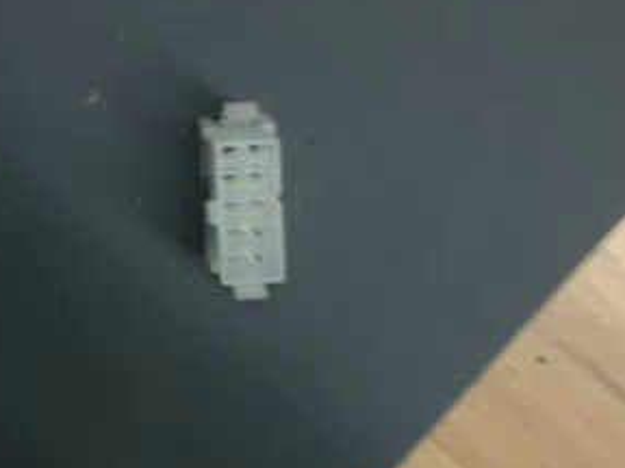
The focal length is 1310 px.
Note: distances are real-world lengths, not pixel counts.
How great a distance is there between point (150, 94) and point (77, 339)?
0.145 feet

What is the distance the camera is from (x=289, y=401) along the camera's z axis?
0.765ft

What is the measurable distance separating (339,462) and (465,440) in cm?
2.3

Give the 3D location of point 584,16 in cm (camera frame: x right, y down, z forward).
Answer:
(4.5, -3.6, 22.8)

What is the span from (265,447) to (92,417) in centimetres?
3.2

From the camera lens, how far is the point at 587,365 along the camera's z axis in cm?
24.1

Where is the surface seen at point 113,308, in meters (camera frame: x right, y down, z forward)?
(-0.034, 0.013, 0.226)

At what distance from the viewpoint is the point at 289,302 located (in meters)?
0.23

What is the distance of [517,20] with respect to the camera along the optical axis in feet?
0.74

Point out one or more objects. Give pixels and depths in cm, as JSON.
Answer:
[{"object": "white terminal", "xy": [244, 202], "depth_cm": 20.5}]

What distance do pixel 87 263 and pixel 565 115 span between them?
0.09m

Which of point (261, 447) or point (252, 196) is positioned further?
point (261, 447)

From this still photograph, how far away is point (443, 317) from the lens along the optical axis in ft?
0.77

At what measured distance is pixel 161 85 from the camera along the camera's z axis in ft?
0.72

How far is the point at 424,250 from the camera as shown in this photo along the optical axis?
232 millimetres

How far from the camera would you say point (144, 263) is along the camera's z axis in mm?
225
